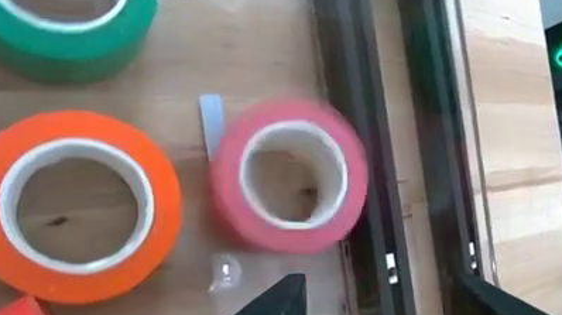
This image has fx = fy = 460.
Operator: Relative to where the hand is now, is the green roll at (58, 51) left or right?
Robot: Left.
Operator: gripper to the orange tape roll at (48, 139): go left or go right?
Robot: Left.
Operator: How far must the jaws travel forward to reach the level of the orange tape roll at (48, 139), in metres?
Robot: Approx. 0.044m.
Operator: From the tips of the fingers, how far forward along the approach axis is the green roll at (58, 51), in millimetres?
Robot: Approx. 60mm.
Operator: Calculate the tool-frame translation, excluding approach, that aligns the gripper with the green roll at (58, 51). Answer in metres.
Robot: 0.102m left / 0.053m up.
